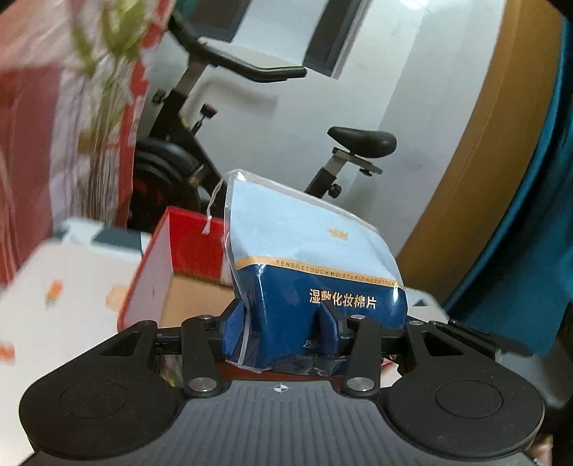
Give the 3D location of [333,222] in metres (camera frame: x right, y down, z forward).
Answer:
(0.036, -0.013, 0.183)

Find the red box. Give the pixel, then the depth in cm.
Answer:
[186, 247], 39.4 cm

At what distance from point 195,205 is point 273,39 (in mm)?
816

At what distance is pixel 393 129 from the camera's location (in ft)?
3.199

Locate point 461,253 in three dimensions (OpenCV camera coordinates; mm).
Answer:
(604, 42, 750)

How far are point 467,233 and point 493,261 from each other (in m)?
0.201

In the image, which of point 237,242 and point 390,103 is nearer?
point 237,242

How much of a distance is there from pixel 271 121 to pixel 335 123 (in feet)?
0.914

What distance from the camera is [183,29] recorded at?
1.705ft

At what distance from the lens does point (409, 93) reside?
889 mm

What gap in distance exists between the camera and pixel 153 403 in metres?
0.047

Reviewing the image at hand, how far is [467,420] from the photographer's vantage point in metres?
0.037

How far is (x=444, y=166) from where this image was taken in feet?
2.212

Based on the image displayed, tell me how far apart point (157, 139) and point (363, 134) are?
67.0 cm

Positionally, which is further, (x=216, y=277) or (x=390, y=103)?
(x=390, y=103)

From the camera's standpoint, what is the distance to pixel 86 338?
261mm

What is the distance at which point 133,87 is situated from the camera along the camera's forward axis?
0.499 m

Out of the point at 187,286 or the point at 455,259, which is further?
the point at 455,259
